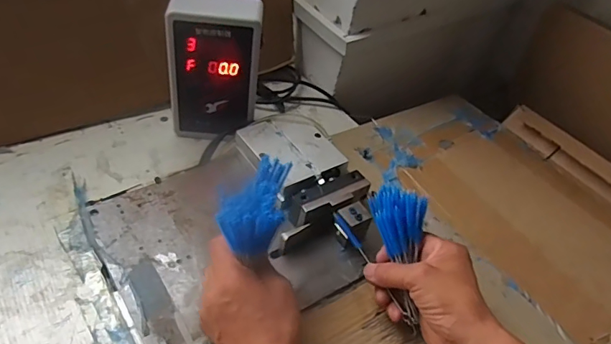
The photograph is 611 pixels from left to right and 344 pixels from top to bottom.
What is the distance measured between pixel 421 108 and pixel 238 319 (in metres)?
0.528

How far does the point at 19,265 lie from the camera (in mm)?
451

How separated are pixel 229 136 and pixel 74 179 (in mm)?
203

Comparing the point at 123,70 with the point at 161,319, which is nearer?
the point at 161,319

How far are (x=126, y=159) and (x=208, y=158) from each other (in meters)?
0.108

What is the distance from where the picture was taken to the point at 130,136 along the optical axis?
2.029 feet

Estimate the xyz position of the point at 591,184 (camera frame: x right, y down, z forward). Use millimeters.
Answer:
(400, 19, 686)

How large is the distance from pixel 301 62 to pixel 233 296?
20.36 inches

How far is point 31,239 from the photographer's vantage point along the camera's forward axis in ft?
1.557

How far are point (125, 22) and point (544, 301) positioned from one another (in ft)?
1.997

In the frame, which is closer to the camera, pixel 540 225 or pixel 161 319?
pixel 161 319

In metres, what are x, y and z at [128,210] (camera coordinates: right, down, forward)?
(-0.203, 0.044, 0.510)

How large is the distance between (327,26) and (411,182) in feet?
0.852

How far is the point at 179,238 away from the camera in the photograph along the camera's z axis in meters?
0.495

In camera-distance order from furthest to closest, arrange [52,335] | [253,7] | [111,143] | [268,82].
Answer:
[268,82] > [111,143] > [253,7] > [52,335]

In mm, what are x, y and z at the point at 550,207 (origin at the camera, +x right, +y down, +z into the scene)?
(327, 49, 650)

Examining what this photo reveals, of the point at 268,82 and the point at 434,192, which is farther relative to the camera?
the point at 268,82

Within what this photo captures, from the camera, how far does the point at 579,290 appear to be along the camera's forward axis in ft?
1.791

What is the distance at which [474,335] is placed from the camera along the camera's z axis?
0.387 m

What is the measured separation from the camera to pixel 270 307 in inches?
14.66

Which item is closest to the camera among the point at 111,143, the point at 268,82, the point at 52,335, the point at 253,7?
the point at 52,335

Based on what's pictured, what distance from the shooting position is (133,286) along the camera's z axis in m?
0.442

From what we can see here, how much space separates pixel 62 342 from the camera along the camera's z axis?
15.85 inches
